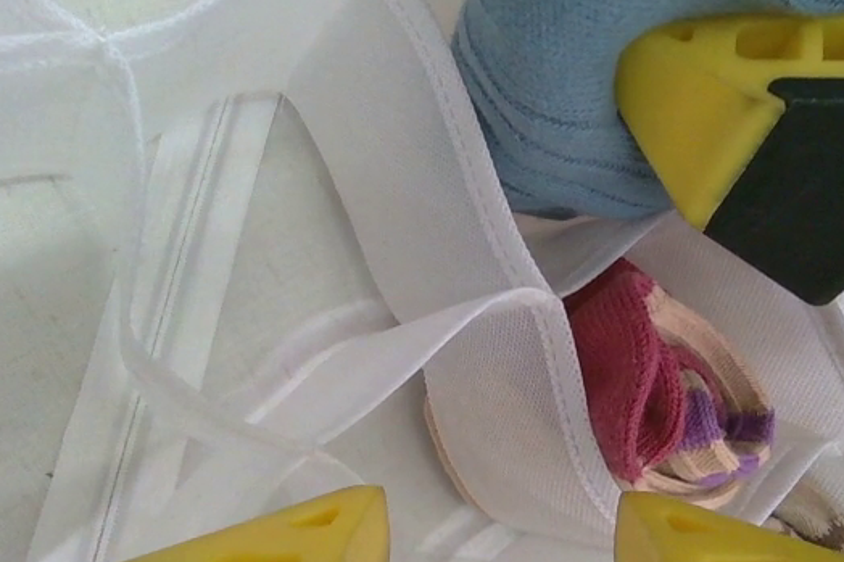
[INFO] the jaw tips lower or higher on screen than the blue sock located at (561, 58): Lower
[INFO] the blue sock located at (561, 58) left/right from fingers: Right 0.010m
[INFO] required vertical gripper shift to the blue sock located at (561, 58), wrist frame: Up 0.059m
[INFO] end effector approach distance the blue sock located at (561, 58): 0.056m
